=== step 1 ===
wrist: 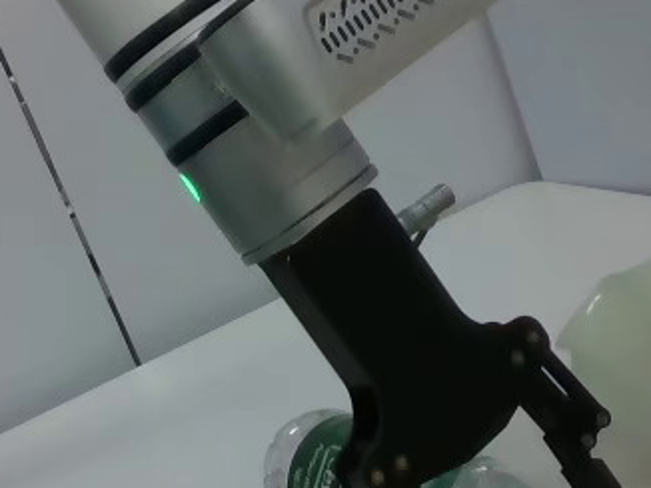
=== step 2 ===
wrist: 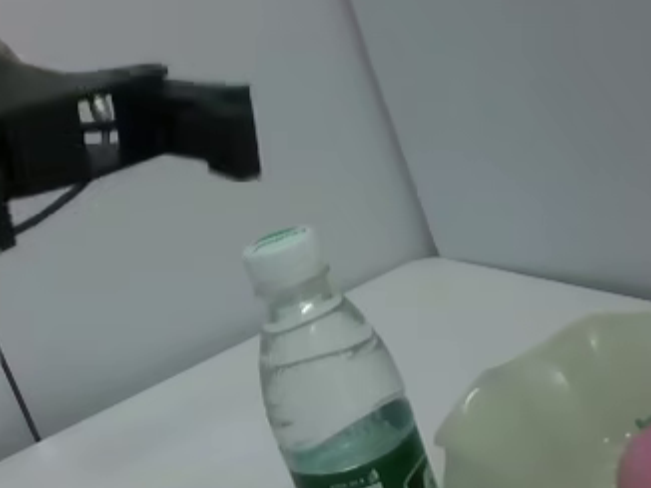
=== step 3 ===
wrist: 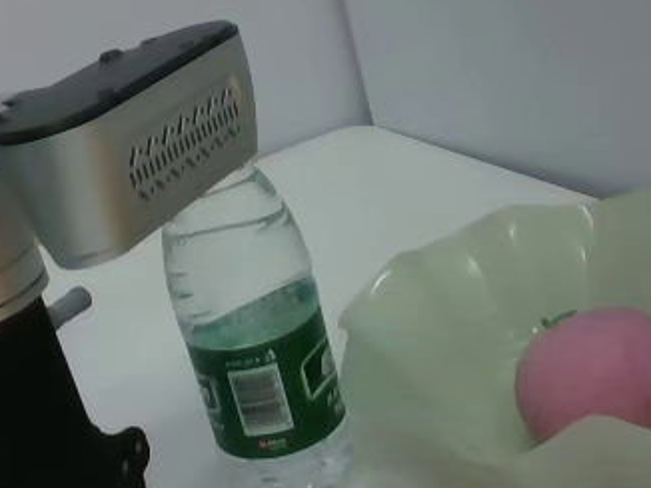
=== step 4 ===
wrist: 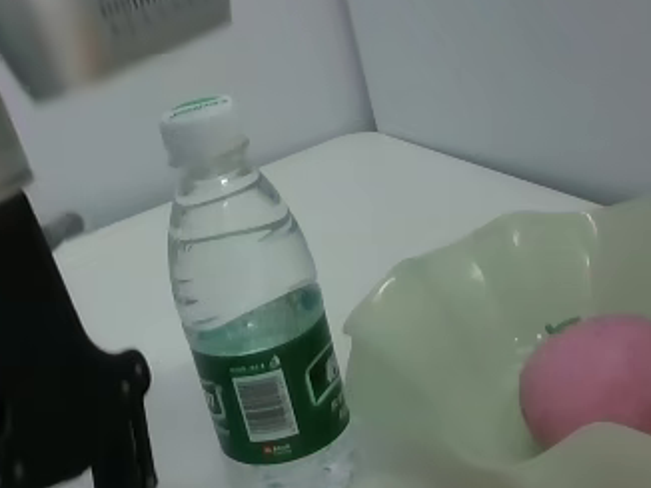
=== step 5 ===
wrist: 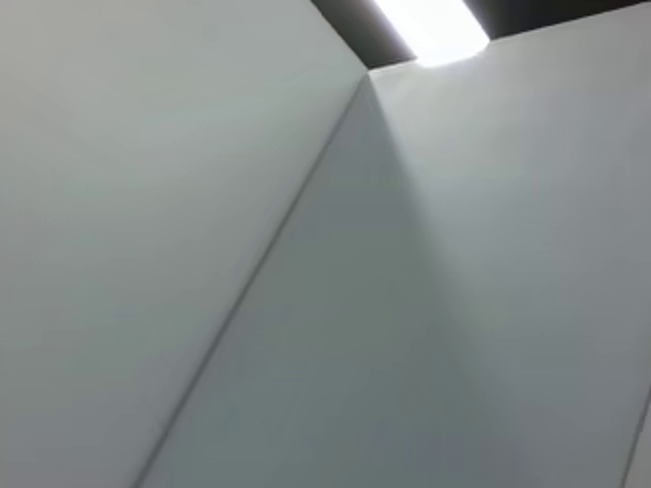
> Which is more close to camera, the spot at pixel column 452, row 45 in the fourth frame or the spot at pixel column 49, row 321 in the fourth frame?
It's the spot at pixel column 49, row 321 in the fourth frame.
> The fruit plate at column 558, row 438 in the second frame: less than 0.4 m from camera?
No.
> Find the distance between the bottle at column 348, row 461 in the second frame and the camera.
Close to 0.502 m.
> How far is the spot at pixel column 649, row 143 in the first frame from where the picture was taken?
Depth: 0.851 m.
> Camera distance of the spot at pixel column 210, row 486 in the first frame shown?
About 0.670 m.
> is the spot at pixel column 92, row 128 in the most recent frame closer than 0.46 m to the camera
No.
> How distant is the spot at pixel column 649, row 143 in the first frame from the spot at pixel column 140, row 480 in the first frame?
Approximately 0.418 m.
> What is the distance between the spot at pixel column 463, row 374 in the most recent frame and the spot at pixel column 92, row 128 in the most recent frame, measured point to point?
Just about 0.366 m.
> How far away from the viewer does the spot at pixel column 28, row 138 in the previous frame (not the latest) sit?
Roughly 0.897 m from the viewpoint.
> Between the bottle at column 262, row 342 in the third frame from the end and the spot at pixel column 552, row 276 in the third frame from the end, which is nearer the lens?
The bottle at column 262, row 342 in the third frame from the end is in front.
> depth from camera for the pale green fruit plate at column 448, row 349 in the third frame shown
I'd estimate 0.572 m.
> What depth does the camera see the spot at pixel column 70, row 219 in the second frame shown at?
Depth: 0.909 m.
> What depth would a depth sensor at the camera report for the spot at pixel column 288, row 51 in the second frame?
Approximately 0.953 m.
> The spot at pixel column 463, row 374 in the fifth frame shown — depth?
Its depth is about 0.848 m.
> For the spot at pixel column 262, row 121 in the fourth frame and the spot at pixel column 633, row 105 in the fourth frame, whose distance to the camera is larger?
The spot at pixel column 262, row 121 in the fourth frame is deeper.
